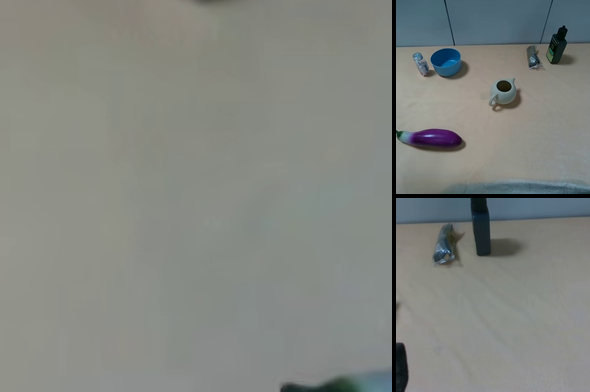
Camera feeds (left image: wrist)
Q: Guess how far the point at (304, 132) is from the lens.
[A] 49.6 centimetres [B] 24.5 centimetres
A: [A] 49.6 centimetres
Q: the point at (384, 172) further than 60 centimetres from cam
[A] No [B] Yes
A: [A] No
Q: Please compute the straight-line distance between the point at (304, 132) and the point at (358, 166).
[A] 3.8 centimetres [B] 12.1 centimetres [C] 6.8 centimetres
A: [A] 3.8 centimetres
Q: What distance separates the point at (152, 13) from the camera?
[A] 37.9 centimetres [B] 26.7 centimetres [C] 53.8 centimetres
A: [C] 53.8 centimetres
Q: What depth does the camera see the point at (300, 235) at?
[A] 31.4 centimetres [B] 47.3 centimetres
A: [B] 47.3 centimetres
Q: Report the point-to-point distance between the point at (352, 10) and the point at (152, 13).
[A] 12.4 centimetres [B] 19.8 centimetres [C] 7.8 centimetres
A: [A] 12.4 centimetres
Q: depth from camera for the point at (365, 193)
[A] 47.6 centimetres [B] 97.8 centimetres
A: [A] 47.6 centimetres
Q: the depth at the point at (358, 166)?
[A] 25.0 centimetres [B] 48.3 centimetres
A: [B] 48.3 centimetres
